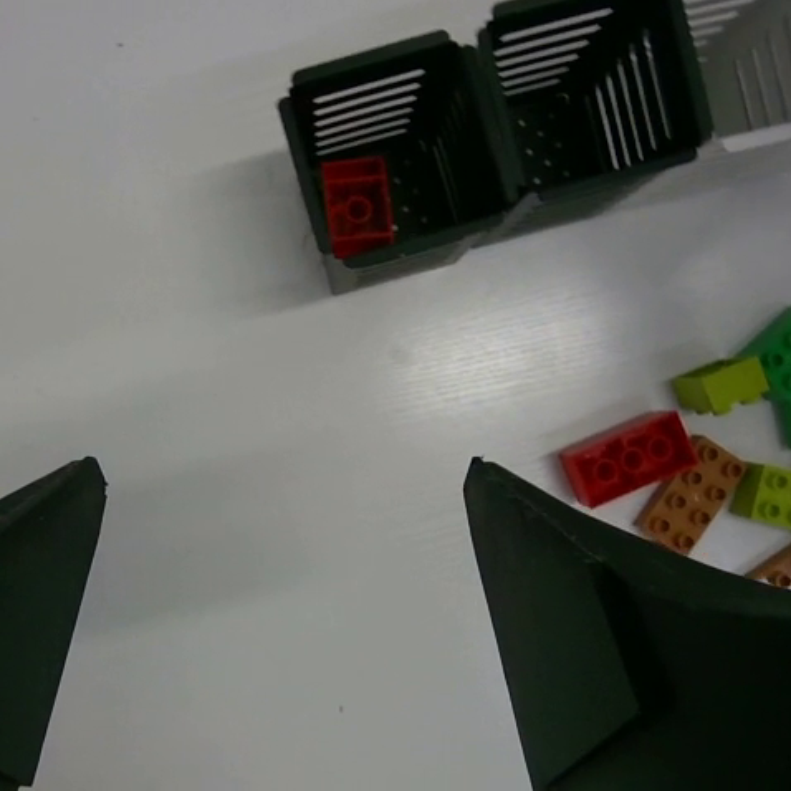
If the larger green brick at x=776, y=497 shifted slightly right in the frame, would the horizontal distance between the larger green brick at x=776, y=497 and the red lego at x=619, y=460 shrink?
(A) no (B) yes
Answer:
(A)
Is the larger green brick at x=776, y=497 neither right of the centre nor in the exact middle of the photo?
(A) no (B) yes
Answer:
(A)
